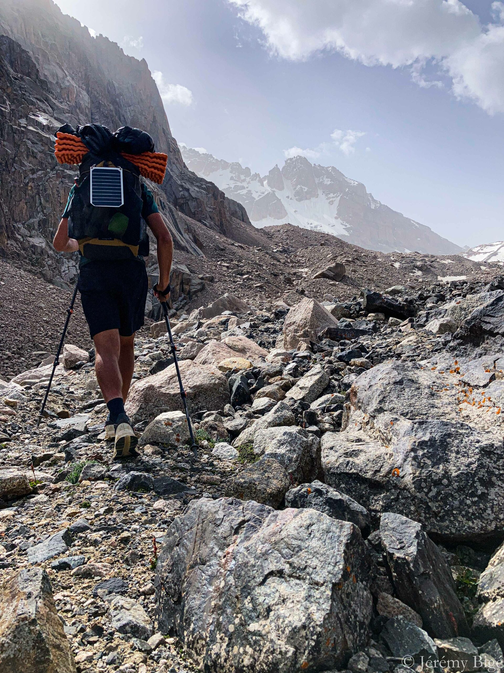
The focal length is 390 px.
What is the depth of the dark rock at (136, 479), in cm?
277.9
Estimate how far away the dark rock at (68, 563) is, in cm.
195.3
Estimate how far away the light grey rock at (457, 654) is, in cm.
141.9
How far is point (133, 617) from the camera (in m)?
1.603
